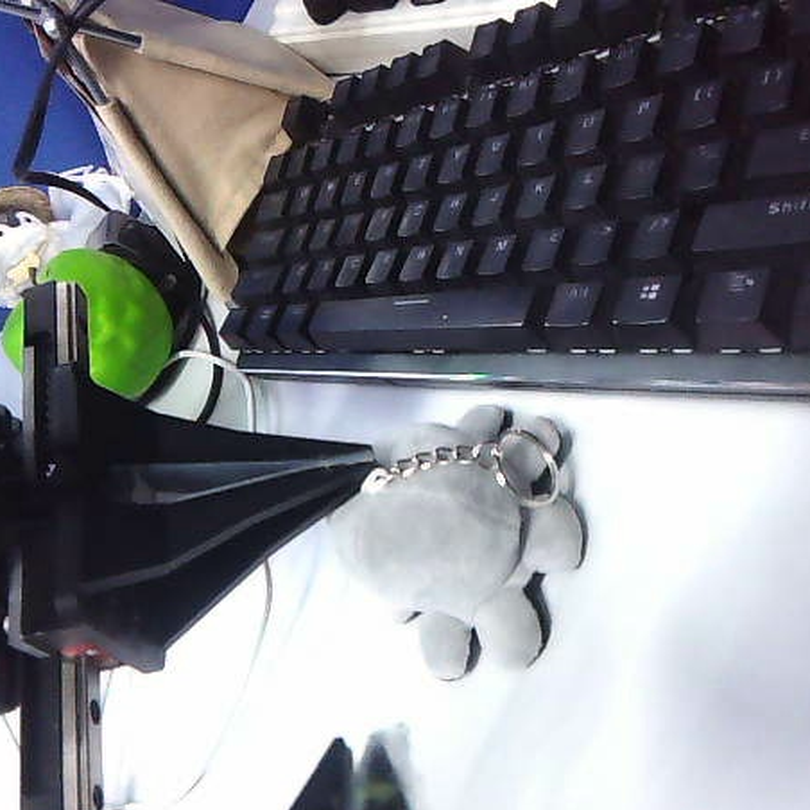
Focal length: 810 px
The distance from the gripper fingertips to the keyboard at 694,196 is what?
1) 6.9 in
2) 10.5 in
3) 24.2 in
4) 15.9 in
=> 1
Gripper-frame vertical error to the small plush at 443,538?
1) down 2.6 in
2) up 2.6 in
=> 1
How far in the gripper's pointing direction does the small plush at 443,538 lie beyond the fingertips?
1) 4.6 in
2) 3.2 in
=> 1
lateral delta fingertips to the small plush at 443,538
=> Right 0.4 in.
